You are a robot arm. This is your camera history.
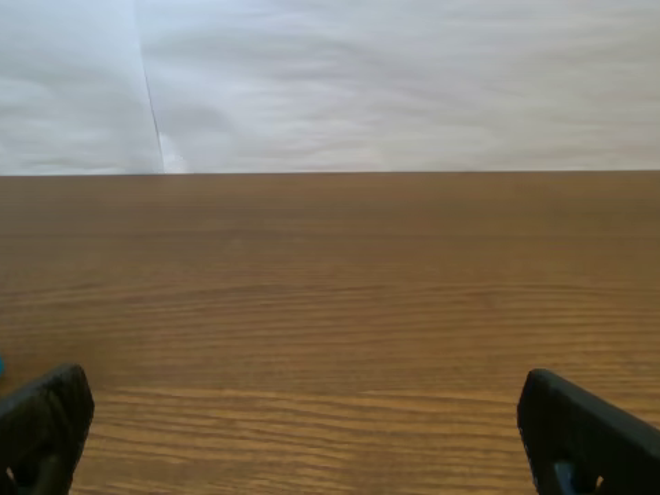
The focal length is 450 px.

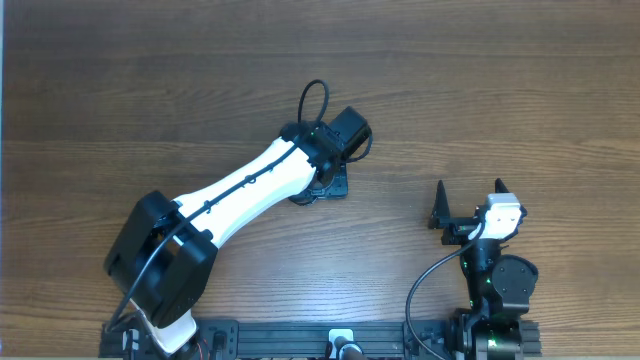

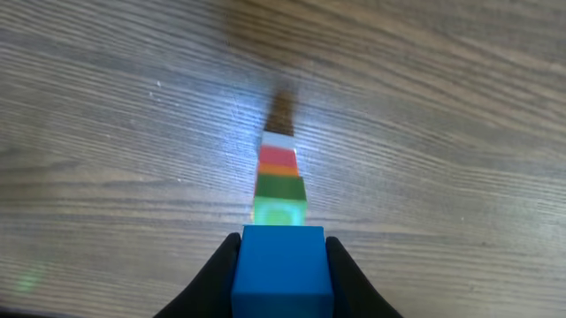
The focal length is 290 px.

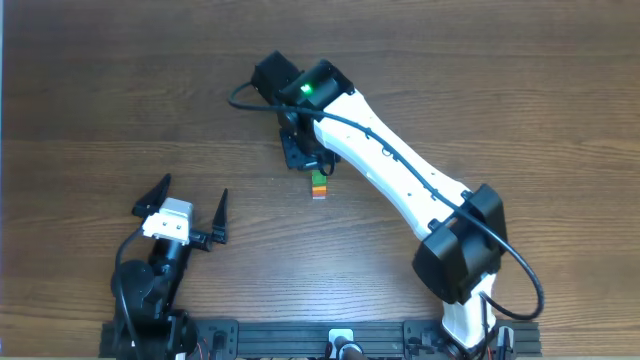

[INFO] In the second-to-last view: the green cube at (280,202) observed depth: 14 cm
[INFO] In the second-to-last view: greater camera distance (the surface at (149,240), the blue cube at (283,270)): The surface at (149,240)
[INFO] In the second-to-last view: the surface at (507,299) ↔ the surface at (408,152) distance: 23 cm
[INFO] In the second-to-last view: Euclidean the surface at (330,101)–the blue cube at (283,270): 17 cm
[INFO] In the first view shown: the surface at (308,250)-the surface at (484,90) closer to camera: The surface at (308,250)
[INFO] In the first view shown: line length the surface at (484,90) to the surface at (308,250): 32 cm
